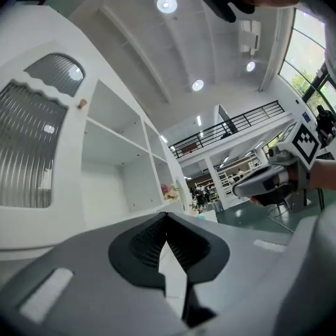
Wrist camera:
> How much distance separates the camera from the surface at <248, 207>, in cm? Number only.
283.0
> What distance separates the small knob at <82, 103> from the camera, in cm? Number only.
19.4
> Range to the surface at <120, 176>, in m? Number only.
0.598
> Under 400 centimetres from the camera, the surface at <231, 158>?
no
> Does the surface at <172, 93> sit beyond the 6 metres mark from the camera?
no
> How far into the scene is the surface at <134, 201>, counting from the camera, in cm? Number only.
55.9
